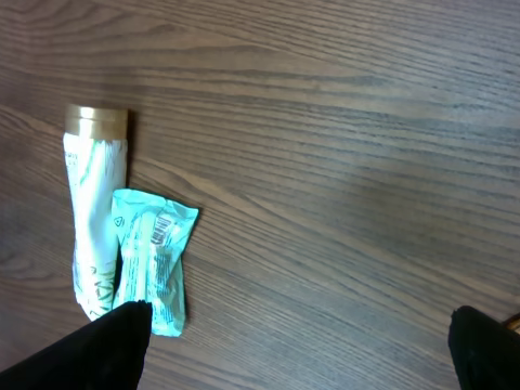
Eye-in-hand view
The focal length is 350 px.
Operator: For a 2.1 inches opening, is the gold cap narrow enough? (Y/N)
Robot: Y.
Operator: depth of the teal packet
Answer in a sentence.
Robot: I'd say 12.0 inches.
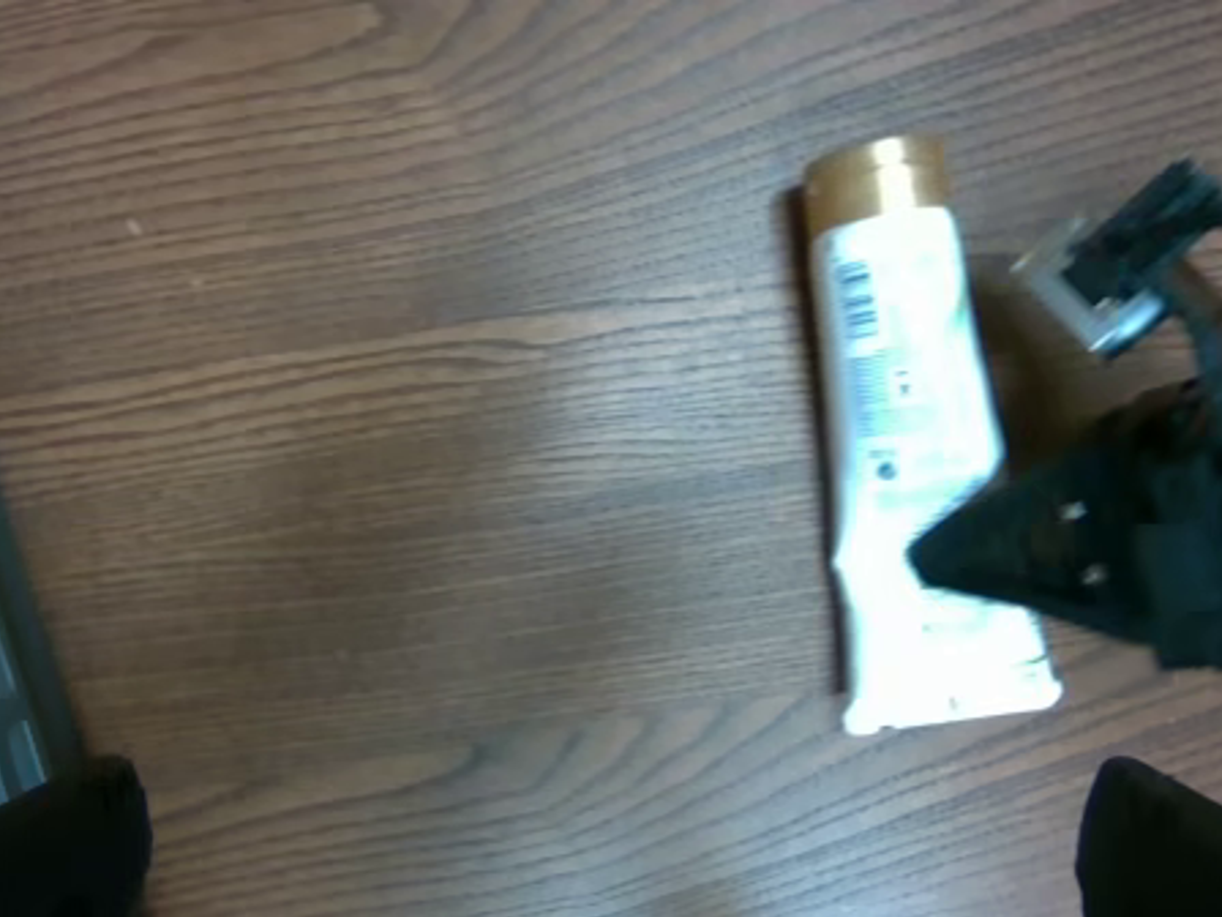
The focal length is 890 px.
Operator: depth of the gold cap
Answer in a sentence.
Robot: I'd say 11.6 inches.
